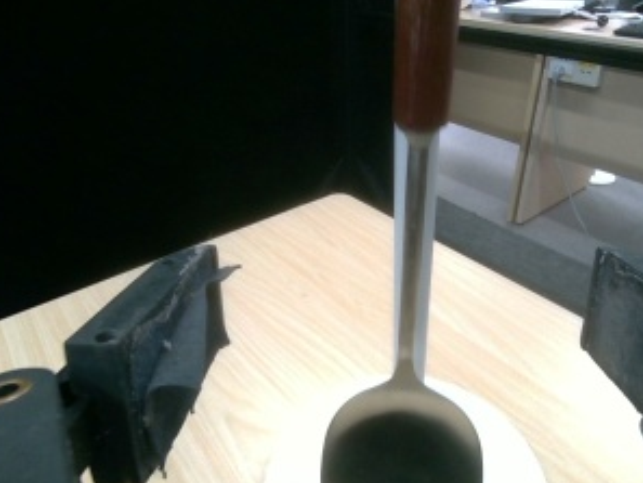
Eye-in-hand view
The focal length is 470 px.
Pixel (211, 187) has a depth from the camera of 4 feet.
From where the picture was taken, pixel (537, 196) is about 6 feet away.
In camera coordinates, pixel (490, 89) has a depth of 5 feet.
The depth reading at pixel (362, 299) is 2 feet.
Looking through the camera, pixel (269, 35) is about 4 feet away.
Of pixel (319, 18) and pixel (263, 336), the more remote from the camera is pixel (319, 18).
